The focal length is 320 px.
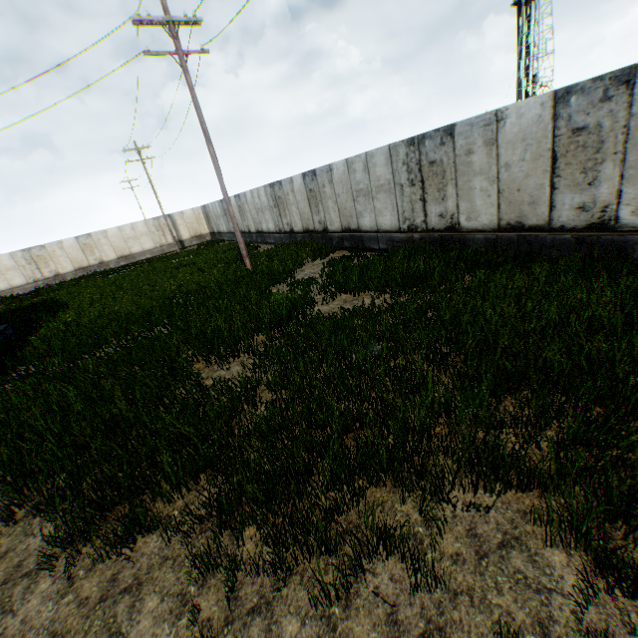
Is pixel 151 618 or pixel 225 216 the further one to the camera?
pixel 225 216

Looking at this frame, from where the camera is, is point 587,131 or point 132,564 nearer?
point 132,564

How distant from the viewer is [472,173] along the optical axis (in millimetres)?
8750

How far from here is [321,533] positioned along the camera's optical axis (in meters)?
2.95

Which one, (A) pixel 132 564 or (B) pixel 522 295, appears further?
(B) pixel 522 295

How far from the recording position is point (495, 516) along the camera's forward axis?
9.81 feet

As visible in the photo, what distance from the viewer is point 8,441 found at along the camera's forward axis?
18.1 feet

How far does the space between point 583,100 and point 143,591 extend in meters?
10.4

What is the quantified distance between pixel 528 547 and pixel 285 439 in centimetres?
279

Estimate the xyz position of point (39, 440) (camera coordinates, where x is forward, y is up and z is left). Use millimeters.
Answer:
(5633, -2139, 4938)

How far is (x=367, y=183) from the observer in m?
12.2

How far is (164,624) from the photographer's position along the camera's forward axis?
2.81m

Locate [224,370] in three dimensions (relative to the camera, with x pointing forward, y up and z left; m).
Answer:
(6.71, -1.08, 1.98)

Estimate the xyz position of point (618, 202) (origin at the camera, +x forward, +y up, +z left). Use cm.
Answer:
(650, 237, -610)

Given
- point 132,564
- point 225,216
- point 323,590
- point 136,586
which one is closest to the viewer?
point 323,590

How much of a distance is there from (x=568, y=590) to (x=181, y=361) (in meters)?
6.75

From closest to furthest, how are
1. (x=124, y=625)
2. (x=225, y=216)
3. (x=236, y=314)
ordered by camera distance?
(x=124, y=625), (x=236, y=314), (x=225, y=216)

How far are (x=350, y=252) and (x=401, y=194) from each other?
3622mm

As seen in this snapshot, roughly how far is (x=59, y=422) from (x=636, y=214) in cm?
1147

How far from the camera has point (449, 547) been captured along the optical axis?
112 inches

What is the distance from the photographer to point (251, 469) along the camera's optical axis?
3814 mm

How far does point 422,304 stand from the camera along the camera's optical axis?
717 centimetres

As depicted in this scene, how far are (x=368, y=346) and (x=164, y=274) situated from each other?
17.2 metres
